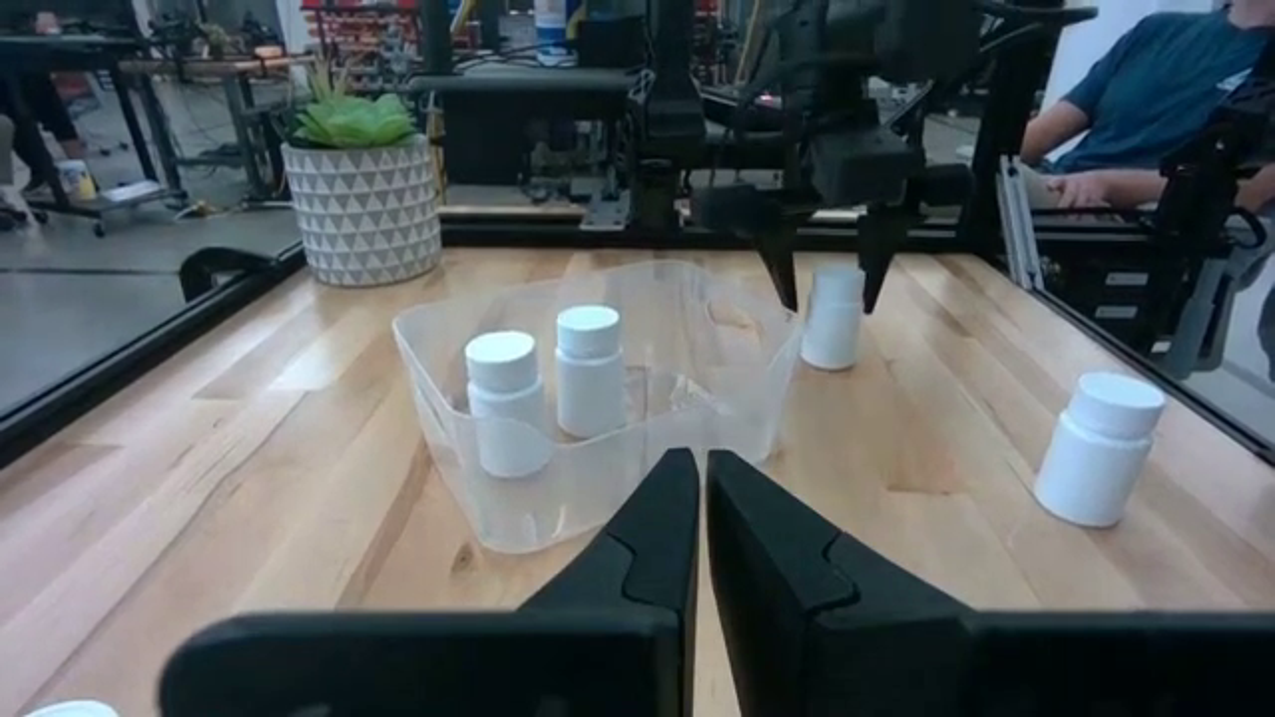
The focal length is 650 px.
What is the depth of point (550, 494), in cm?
30.2
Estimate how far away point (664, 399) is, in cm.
41.8
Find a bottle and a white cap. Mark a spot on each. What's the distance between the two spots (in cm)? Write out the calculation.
Bottle: at (590, 357), depth: about 36.5 cm
White cap: at (503, 367), depth: about 31.5 cm
Offset in the image plane: about 3.9 cm
Depth offset = 36.5 - 31.5 = 5.0 cm
Total distance = sqrt(offset in the image plane^2 + depth offset^2) = sqrt(3.9^2 + 5.0^2) = 6.3 cm
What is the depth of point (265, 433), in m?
0.396
